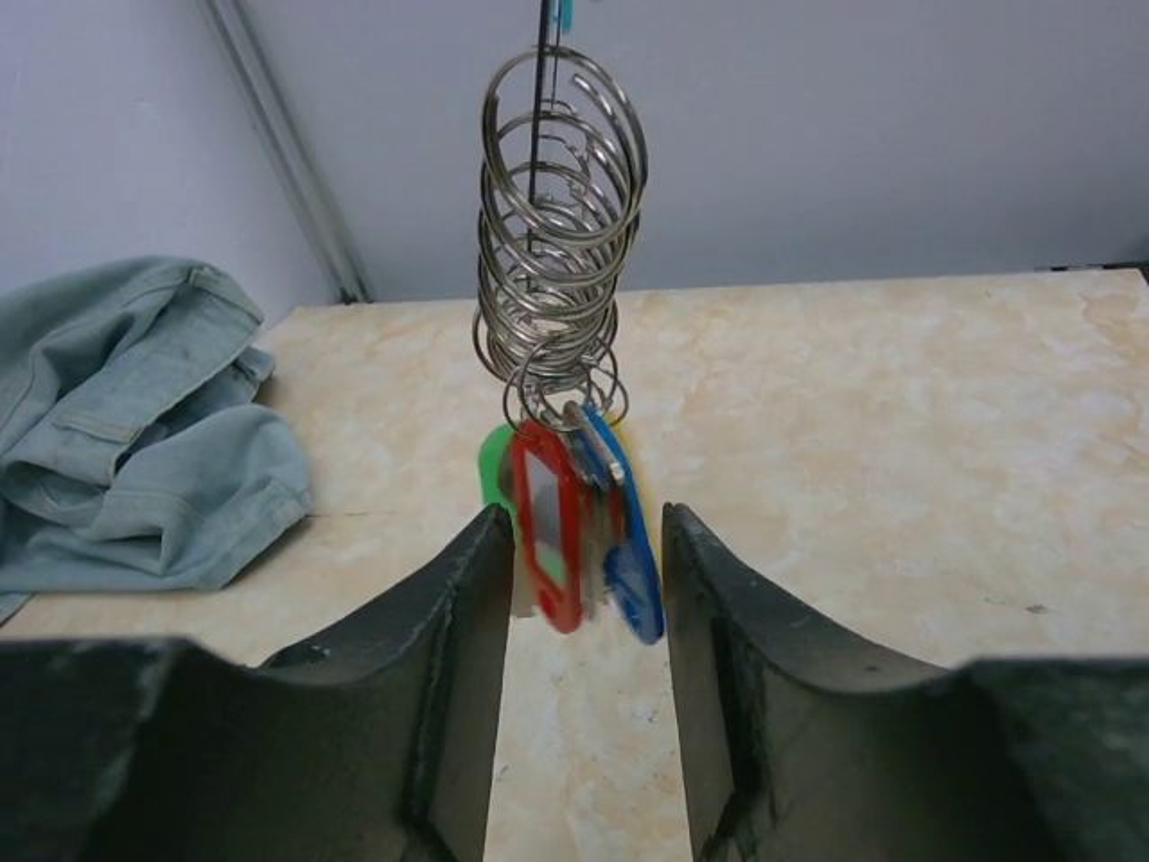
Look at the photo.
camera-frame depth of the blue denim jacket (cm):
39.4
